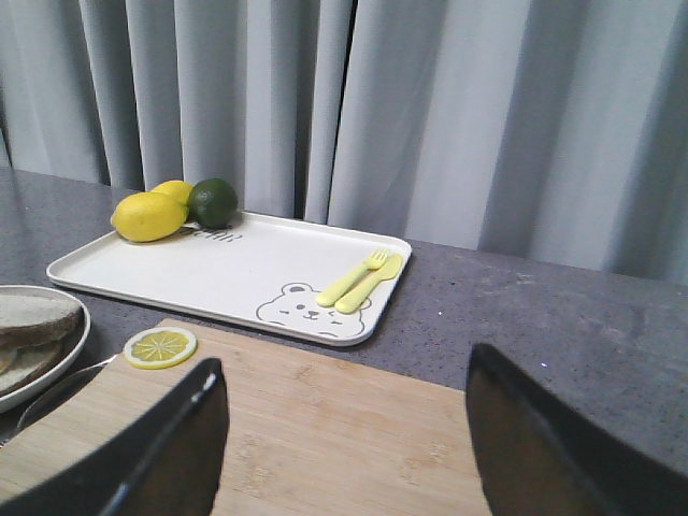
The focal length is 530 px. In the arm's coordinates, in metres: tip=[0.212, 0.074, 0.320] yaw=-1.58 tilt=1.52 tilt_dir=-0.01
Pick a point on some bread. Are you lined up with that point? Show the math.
Bread: at (34, 360)
Where the gripper would land if lowered vertically: below the image
Error right in the image ≈ -0.249 m
Error up in the image ≈ 0.262 m
Image right, in the arm's axes = (cos(yaw), sin(yaw)) = (cos(-1.58), sin(-1.58)) = (-0.009, -1.000)
Image up, in the arm's axes = (-sin(yaw), cos(yaw)) = (1.000, -0.009)
Move = error right · image right + error up · image up = -0.249 · (-0.009, -1.000) + 0.262 · (1.000, -0.009) = (0.264, 0.247) m
Goal = tip + move = (0.212, 0.074) + (0.264, 0.247) = (0.476, 0.321) m
Distance to move = √(0.264² + 0.247²) = 0.362 m
Lined up (within 0.02 m)? 0.362 ≥ 0.02, so no
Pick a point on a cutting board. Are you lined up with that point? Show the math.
Cutting board: at (333, 435)
Where the gripper would land if lowered vertically: below the image
Error right in the image ≈ -0.007 m
Error up in the image ≈ 0.199 m
Image right, in the arm's axes = (cos(yaw), sin(yaw)) = (cos(-1.58), sin(-1.58)) = (-0.009, -1.000)
Image up, in the arm's axes = (-sin(yaw), cos(yaw)) = (1.000, -0.009)
Move = error right · image right + error up · image up = -0.007 · (-0.009, -1.000) + 0.199 · (1.000, -0.009) = (0.199, 0.005) m
Goal = tip + move = (0.212, 0.074) + (0.199, 0.005) = (0.411, 0.079) m
Distance to move = √(0.199² + 0.005²) = 0.199 m
Lined up (within 0.02 m)? 0.199 ≥ 0.02, so no
